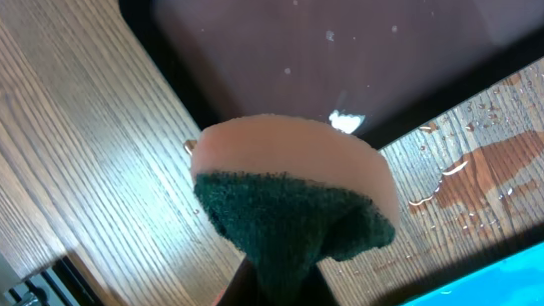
The spot at [50, 7] sits 25.2 centimeters from the camera.
Relative to the camera, the spot at [41, 258] sits at a depth of 31.0 centimeters.
The estimated depth of the spot at [377, 297] from the camera is 28.8 centimeters.
From where the picture was taken, the spot at [532, 2] is about 21.3 centimeters away.
The estimated depth of the spot at [143, 92] from the camera is 26.2 centimeters.
The range from the camera to the spot at [229, 262] is 29.3 centimeters.
The spot at [123, 180] has a depth from the camera of 28.3 centimeters.
